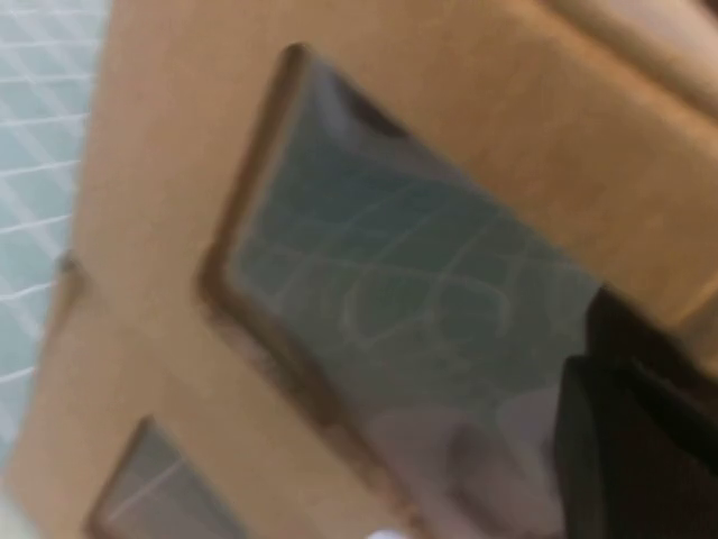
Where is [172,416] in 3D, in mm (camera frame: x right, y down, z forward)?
(-56, 43, 213)

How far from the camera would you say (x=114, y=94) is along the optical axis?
16.6cm

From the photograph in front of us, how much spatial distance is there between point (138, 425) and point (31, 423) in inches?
2.39

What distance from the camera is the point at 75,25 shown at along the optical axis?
613mm

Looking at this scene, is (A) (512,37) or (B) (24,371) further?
(B) (24,371)

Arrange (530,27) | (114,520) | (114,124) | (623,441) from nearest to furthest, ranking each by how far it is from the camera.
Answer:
1. (623,441)
2. (530,27)
3. (114,124)
4. (114,520)

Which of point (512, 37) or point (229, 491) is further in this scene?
point (229, 491)

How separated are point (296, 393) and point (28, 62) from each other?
1.575 ft

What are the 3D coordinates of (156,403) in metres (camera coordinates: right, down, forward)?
(-0.061, 0.040, 0.215)

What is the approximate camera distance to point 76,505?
0.265 metres

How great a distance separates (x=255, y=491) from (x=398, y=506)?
5.1 centimetres

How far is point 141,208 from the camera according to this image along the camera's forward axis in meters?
0.179

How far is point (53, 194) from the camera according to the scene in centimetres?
44.4

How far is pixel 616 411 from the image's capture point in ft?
0.306

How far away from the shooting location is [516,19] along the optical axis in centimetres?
11.1

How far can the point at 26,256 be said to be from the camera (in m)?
0.394

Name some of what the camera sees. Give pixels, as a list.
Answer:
- shoe box window (426, 292)

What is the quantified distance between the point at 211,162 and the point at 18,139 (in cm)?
37.1
